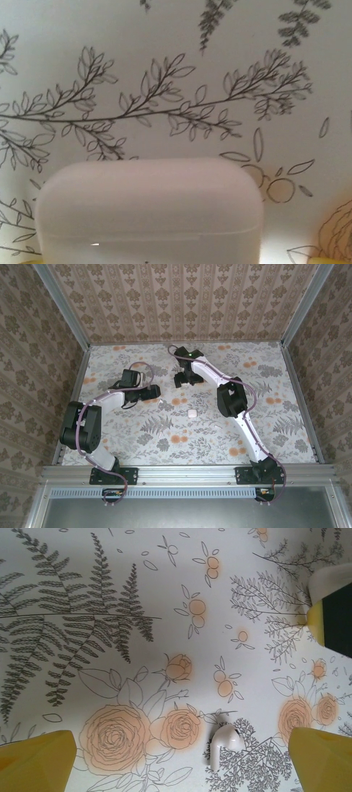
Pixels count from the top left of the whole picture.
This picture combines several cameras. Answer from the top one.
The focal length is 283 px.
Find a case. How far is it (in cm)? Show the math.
Pixel: (149, 233)
Opposite edges: (37, 235), (260, 235)
Span in the image = 260 - 37 = 223 px
Real span ≈ 6.1 cm
Depth = focal length × real span / span in the image = 283 × 6.1 / 223 = 7.7 cm
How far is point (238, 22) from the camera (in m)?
0.073
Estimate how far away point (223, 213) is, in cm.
7.2
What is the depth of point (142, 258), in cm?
7.4
